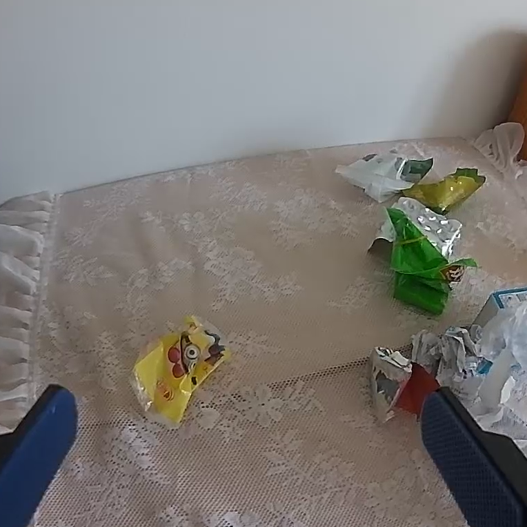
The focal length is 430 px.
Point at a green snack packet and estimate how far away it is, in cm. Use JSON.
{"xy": [441, 195], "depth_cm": 41.9}
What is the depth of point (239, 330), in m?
0.341
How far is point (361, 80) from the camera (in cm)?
45.9
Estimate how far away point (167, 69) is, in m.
0.403
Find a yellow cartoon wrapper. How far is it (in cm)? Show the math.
Location: (181, 360)
Opposite edges: (148, 345), (199, 385)
Apparent size = √((199 − 148)² + (385 − 345)²) = 65 px
Physical size ≈ 4.5 cm
Distance = focal length × physical size / apparent size = 430 × 4.5 / 65 = 29.8 cm
